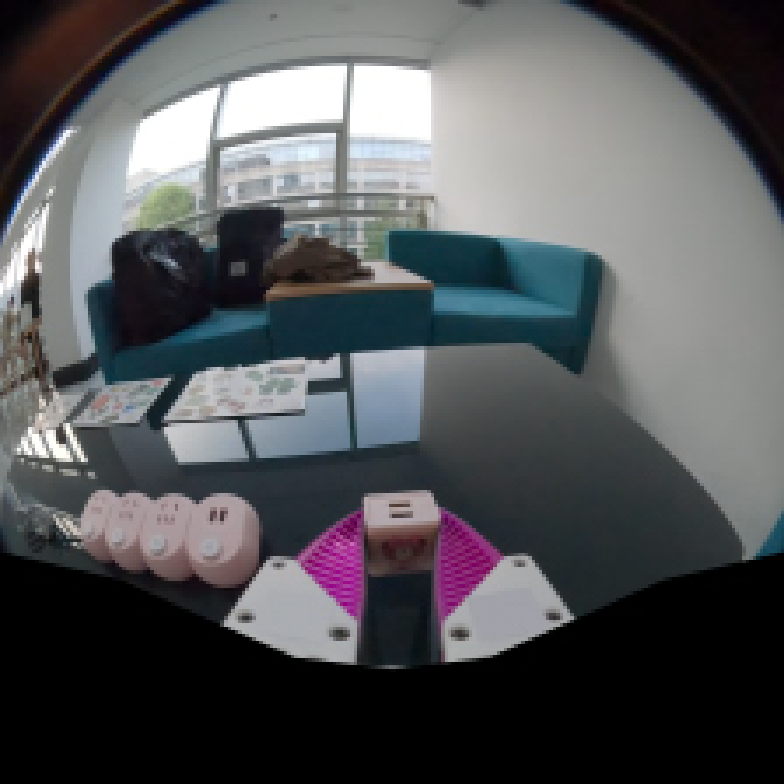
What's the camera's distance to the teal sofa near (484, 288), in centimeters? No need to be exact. From the viewpoint of this photo, the teal sofa near (484, 288) is 132cm away.
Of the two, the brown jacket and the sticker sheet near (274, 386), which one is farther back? Between the brown jacket and the sticker sheet near (274, 386), the greater distance from the camera belongs to the brown jacket.
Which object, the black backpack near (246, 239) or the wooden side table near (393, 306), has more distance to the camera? Of the black backpack near (246, 239) and the wooden side table near (393, 306), the camera is farther from the black backpack.
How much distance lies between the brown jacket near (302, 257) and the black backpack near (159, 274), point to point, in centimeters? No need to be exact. The distance separating the brown jacket near (302, 257) and the black backpack near (159, 274) is roughly 49cm.
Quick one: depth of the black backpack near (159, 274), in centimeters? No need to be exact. The image puts the black backpack near (159, 274) at a depth of 69cm.
